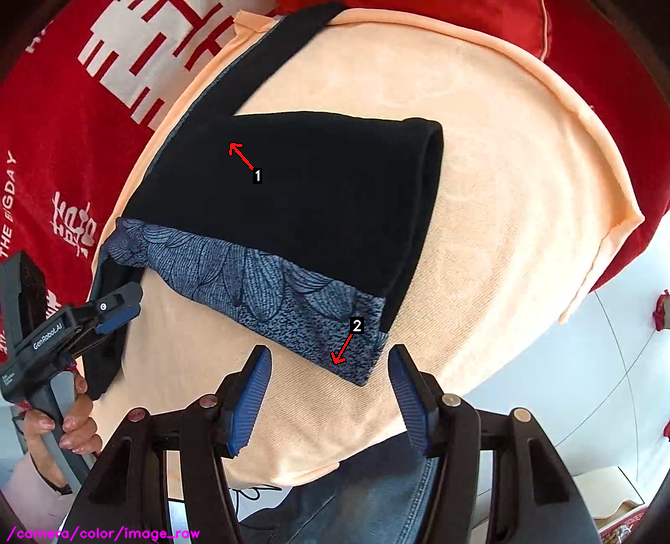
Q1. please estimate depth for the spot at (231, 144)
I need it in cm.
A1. 18.4

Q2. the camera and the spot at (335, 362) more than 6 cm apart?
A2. yes

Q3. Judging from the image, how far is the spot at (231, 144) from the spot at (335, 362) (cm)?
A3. 18.7

